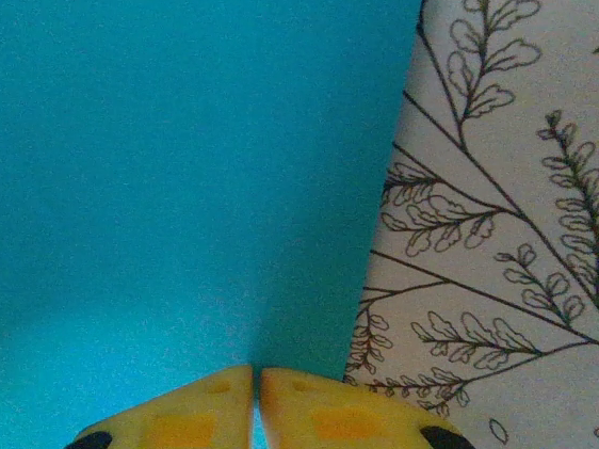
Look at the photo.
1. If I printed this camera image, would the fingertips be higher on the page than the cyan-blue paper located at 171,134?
No.
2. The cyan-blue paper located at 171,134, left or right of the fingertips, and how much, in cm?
From here, 1.8 cm left.
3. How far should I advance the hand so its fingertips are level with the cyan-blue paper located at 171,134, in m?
It's 0.007 m.
